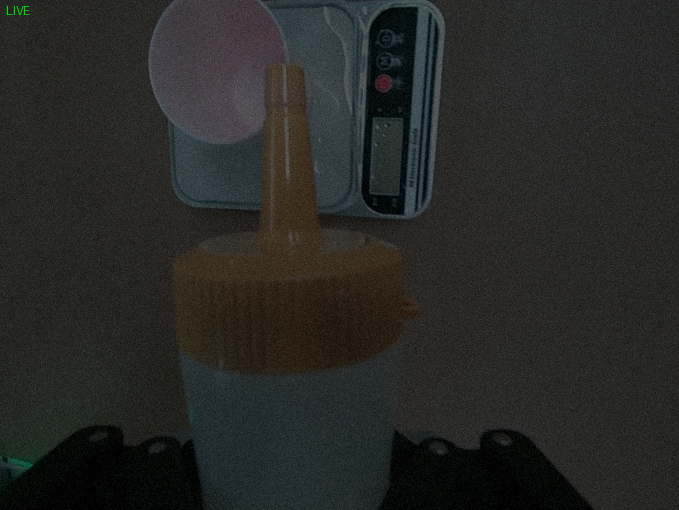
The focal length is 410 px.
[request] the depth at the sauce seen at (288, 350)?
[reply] about 0.085 m
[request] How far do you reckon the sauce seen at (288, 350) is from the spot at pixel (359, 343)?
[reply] about 0.017 m
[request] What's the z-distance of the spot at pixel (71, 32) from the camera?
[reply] about 0.345 m
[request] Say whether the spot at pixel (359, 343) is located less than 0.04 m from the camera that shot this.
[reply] no
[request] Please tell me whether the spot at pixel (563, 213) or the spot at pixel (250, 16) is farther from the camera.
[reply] the spot at pixel (563, 213)
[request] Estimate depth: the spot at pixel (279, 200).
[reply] about 0.098 m
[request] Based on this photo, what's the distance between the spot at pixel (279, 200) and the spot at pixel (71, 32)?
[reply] about 0.372 m
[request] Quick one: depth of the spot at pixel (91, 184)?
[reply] about 0.374 m
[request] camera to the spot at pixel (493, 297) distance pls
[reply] about 0.327 m
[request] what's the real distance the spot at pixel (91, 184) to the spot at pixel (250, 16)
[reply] about 0.251 m
